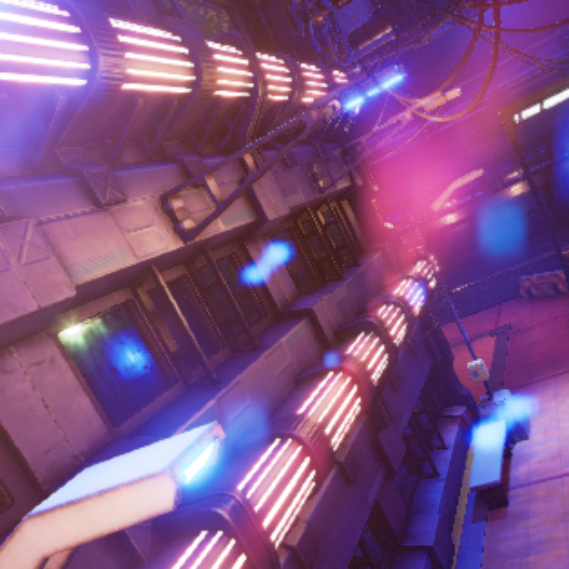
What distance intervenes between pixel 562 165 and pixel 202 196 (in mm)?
35881

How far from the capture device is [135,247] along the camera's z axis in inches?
261

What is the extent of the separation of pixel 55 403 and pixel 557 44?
128ft

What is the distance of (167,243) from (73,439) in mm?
2532

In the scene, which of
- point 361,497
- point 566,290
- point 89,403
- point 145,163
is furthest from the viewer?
point 566,290

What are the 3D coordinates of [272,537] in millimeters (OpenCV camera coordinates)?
(-89, 2323, 5190)

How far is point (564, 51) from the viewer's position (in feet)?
114

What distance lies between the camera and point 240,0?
526 inches

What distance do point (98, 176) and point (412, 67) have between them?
4967 cm

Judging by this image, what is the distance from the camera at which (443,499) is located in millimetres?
11090

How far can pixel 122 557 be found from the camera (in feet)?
16.1

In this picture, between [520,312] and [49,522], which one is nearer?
[49,522]

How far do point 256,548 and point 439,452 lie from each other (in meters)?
8.82

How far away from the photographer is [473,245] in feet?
137

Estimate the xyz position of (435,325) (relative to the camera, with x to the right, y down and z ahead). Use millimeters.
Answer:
(3885, 1068, 14279)

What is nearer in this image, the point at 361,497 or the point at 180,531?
the point at 180,531

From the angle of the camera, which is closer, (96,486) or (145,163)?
(96,486)

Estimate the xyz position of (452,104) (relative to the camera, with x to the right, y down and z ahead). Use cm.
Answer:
(1146, -1200, 3888)

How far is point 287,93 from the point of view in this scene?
404 inches

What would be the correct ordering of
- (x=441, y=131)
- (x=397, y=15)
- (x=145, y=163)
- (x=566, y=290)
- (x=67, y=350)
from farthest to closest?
1. (x=441, y=131)
2. (x=566, y=290)
3. (x=397, y=15)
4. (x=145, y=163)
5. (x=67, y=350)

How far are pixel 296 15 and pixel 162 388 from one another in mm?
16149

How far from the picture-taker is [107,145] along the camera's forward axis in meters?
7.05

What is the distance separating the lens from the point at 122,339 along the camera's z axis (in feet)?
22.7
